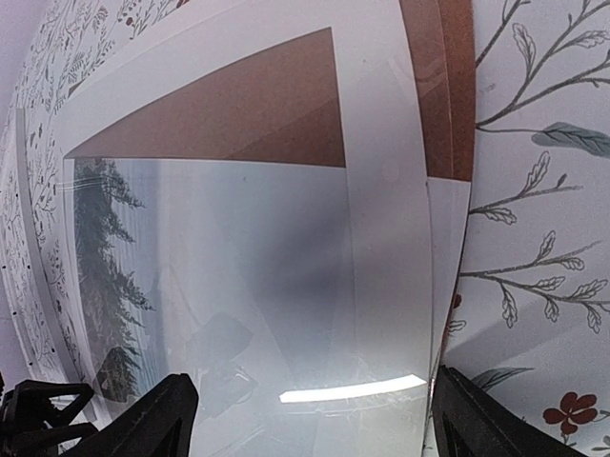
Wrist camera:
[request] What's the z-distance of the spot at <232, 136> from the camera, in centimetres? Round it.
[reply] Around 13 centimetres
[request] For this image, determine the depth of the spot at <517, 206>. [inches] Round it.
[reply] Around 3 inches
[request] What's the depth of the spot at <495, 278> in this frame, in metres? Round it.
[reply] Around 0.08 metres
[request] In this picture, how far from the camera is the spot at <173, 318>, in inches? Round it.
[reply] Around 6 inches
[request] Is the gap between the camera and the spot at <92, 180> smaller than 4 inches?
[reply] Nope
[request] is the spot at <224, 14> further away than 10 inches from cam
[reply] Nope
